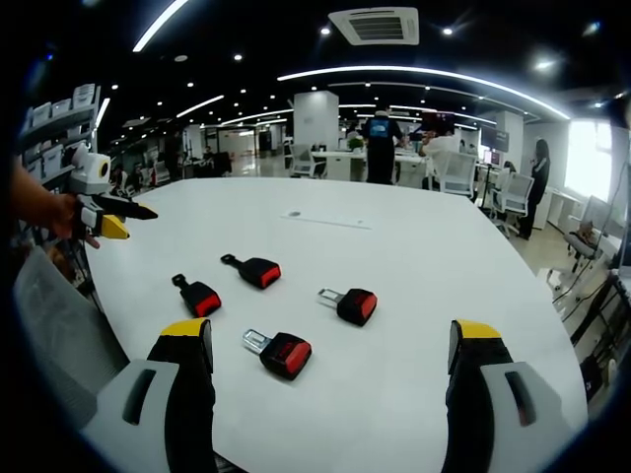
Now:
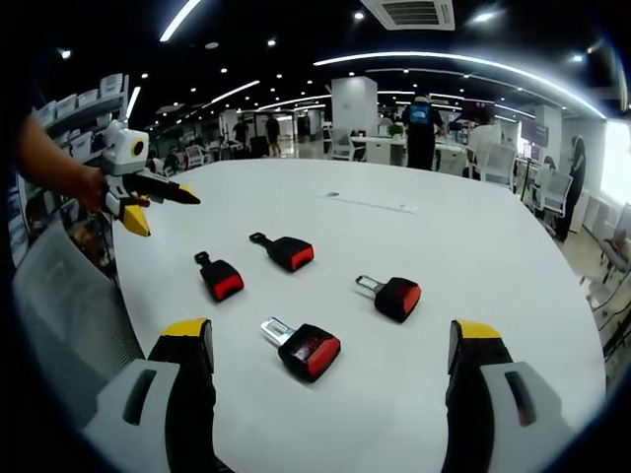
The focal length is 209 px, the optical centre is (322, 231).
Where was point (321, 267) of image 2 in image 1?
[288, 283]
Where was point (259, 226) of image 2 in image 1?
[228, 247]
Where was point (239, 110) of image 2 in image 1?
[202, 126]
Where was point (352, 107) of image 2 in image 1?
[313, 122]
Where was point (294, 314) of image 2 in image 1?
[269, 325]
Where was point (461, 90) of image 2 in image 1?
[422, 101]
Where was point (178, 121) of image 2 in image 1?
[143, 136]
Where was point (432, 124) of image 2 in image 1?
[391, 138]
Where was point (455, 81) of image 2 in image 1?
[417, 93]
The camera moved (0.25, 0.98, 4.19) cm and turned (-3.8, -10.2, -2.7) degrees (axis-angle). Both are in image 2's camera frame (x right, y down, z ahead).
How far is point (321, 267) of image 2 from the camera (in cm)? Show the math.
Match in image 1: (288, 283)
Lens distortion: small
Without the rotation = (288, 283) rotated by (3.8, 10.2, 2.7) degrees = (324, 267)
Disparity in x = 324 - 321 = 3 px, too small to triangulate
Estimated depth ~ 33.2 cm
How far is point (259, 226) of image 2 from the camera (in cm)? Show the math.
Match in image 1: (228, 247)
Lens distortion: too large to triangulate
Estimated depth ~ 48.2 cm
